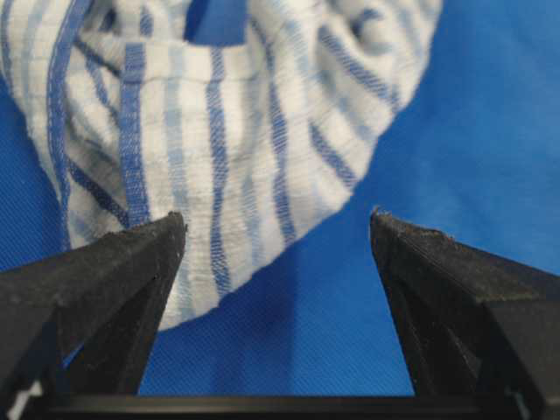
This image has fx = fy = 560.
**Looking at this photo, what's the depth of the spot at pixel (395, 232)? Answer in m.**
0.140

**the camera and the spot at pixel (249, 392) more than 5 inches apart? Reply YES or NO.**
YES

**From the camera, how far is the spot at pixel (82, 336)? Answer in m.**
0.100

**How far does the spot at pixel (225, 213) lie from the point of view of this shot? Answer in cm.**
16.7

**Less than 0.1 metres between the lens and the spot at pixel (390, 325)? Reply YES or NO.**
NO

